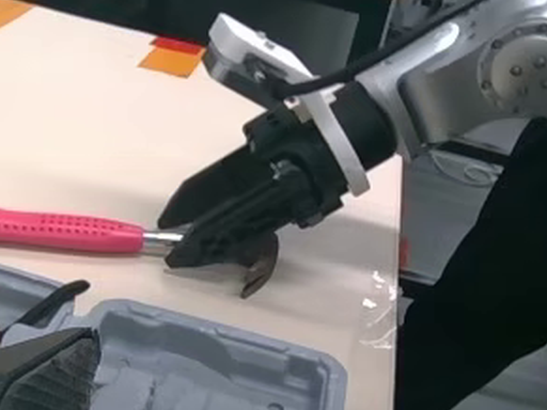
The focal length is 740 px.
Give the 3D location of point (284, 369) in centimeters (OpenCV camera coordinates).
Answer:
(0.5, 7.4, 32.7)

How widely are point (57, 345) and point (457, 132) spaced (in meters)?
0.337

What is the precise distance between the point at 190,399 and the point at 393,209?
268 millimetres

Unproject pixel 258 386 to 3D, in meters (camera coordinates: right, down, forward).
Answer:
(-0.006, 0.080, 0.321)

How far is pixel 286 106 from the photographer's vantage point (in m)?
0.395

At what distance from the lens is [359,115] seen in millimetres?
391

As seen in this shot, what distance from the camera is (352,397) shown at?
33.8 centimetres

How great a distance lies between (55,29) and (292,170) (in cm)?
41.0

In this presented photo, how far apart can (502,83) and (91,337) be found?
0.308 metres

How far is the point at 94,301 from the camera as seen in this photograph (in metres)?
0.363

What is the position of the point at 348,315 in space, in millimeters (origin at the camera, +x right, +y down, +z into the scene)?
(41, 59, 398)

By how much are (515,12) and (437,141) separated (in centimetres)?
7.6

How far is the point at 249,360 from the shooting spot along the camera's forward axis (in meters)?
0.327

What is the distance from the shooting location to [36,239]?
15.38 inches

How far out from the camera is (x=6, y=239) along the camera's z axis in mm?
388

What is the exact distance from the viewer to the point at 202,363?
12.84 inches

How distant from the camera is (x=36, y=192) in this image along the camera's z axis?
17.45 inches

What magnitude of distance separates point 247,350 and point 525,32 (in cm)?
19.6
